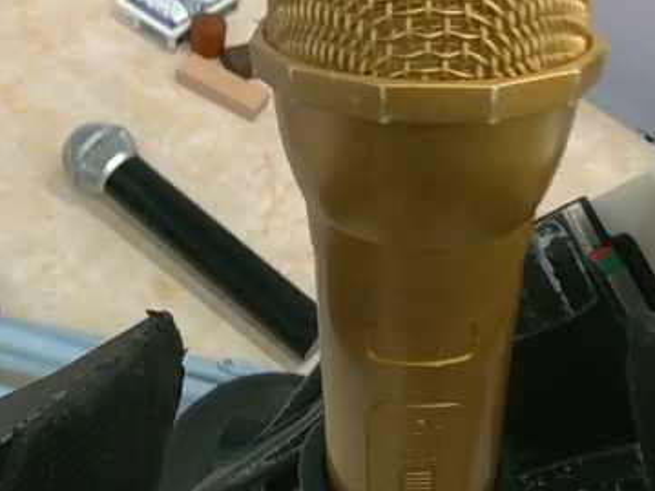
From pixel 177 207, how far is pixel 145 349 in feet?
1.41

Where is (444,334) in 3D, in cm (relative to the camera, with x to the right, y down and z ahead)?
(1.8, 1.4, 12.2)

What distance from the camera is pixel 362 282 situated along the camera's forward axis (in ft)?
0.40

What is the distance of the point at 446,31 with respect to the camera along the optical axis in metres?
0.09

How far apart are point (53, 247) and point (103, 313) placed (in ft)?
0.20

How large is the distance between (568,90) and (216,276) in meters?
0.45

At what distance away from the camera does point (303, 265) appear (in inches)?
22.99

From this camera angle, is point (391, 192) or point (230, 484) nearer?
point (391, 192)

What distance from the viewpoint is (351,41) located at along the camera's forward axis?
98mm

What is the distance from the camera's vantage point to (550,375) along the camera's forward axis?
0.579 ft

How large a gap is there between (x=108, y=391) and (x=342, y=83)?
0.178ft

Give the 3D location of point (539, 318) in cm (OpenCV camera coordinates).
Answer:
(4.8, 1.6, 17.4)

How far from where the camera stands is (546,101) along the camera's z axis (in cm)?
9.9

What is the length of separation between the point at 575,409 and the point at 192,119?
520mm

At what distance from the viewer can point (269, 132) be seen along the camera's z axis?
25.78 inches

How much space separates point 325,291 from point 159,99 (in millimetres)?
560

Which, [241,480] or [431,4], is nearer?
[431,4]

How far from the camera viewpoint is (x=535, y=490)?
7.32 inches

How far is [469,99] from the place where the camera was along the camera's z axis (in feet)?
0.31

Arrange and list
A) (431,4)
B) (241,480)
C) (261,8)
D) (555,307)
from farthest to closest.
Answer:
(261,8)
(241,480)
(555,307)
(431,4)

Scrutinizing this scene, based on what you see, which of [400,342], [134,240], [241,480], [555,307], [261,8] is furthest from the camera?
[261,8]

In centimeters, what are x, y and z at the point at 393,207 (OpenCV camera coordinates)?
(0.9, -0.5, 10.8)

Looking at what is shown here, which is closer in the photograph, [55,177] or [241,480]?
[241,480]
